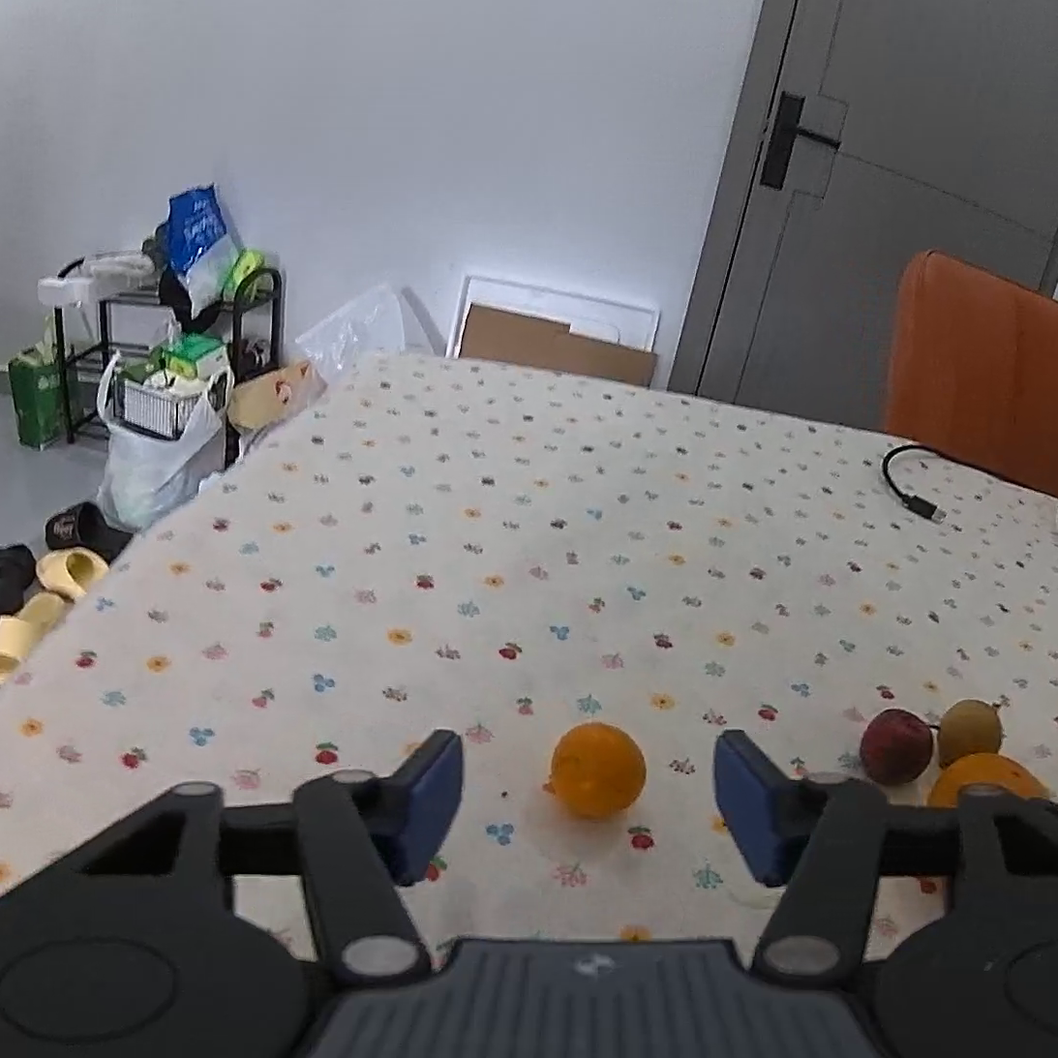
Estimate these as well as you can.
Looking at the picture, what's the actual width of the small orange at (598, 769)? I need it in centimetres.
It's about 2.6cm across.
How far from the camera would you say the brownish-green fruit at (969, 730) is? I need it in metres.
Close to 0.222m.
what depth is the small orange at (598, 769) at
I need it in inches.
7.2in or so.
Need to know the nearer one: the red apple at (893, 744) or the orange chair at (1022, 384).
Should be the red apple.
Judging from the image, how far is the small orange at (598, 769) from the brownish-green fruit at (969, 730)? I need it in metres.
Around 0.135m, point to point.
